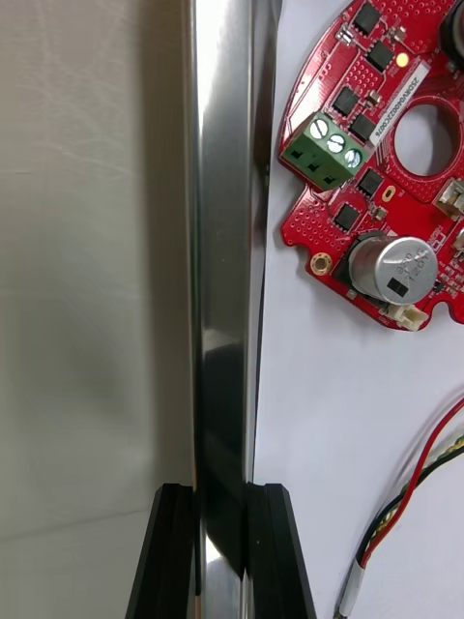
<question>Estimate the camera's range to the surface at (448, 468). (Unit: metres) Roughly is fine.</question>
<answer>0.16 m</answer>
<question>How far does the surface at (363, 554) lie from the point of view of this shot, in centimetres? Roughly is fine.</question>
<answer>17 cm</answer>
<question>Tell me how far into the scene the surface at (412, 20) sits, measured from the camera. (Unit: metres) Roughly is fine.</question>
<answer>0.11 m</answer>
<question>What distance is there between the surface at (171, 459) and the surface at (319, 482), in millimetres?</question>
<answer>61 mm</answer>
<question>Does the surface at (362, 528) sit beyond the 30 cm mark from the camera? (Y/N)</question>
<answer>N</answer>
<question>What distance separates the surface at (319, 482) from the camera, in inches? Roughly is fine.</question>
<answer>6 in</answer>
